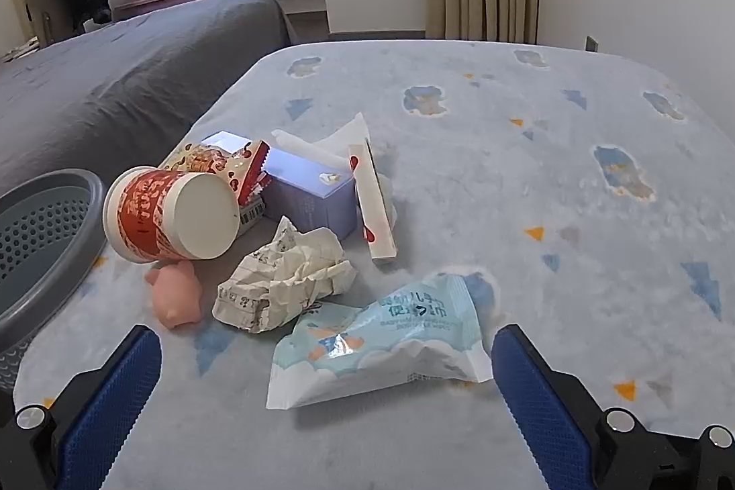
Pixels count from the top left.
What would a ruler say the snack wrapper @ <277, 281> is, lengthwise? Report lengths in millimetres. 87 mm
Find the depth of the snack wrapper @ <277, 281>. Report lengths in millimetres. 230 mm
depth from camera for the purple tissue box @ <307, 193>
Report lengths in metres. 0.273 m
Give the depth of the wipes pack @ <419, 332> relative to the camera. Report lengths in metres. 0.190 m
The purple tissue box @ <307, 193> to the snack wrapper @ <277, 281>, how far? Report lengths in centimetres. 7.0 cm
